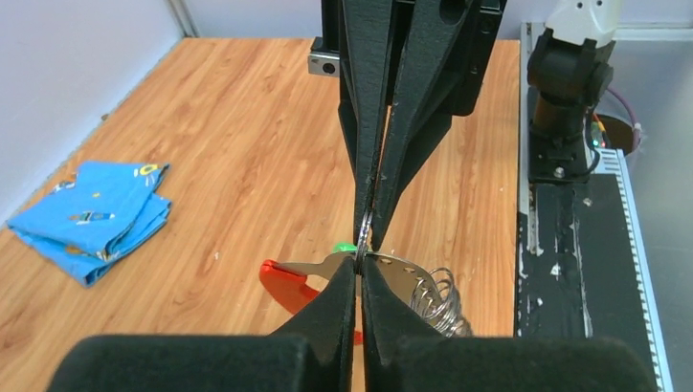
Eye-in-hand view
[request] How much distance separates the camera from the spot at pixel x=122, y=327 in metres?
[reply] 0.471
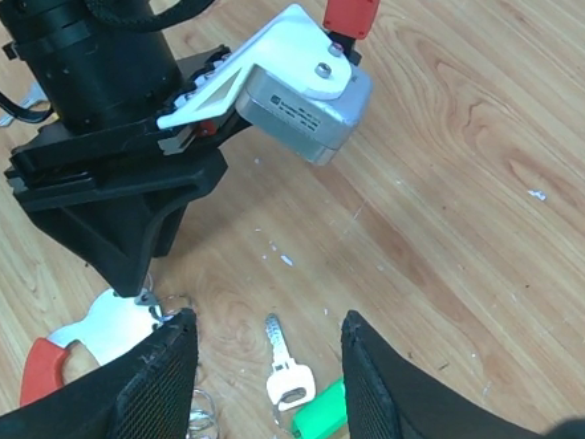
[request] How much distance separates the camera from the spot at pixel x=507, y=85 in metres?
[reply] 0.374
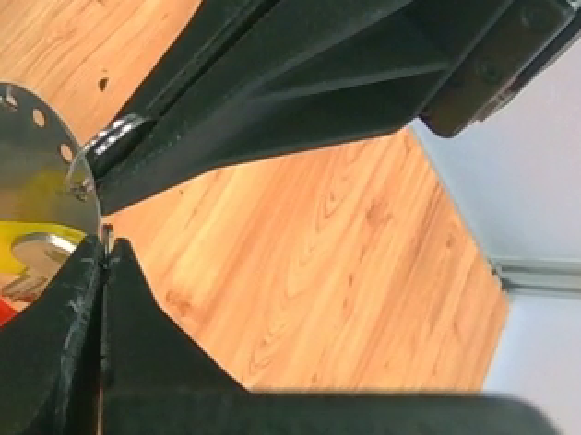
[request] How much distance separates the camera from the spot at pixel x=323, y=10 in metres?
[reply] 0.142
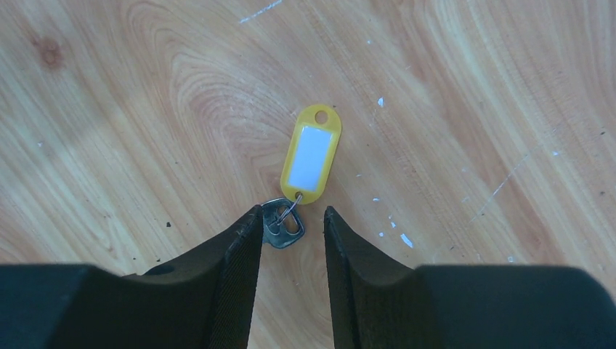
[request] How much distance separates the camera from the spot at pixel x=596, y=267 in metres?
[reply] 0.158
